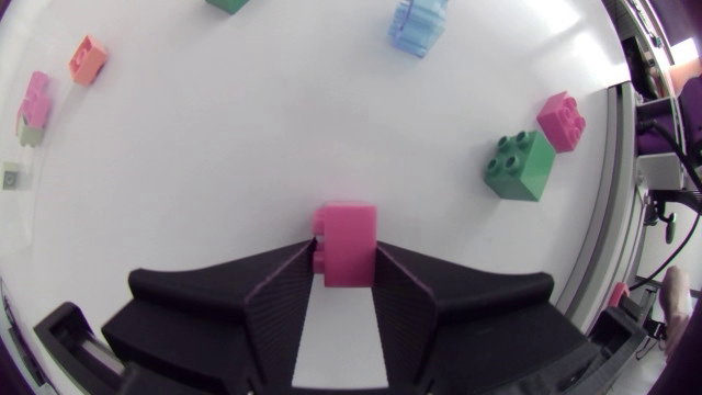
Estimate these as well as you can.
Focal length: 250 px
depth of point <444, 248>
The camera is 122 millimeters from point <444, 248>.

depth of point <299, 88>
The camera is 120 millimeters from point <299, 88>.

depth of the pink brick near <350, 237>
The camera is 92 millimeters from the pink brick near <350, 237>.

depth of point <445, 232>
The camera is 123 millimeters from point <445, 232>.

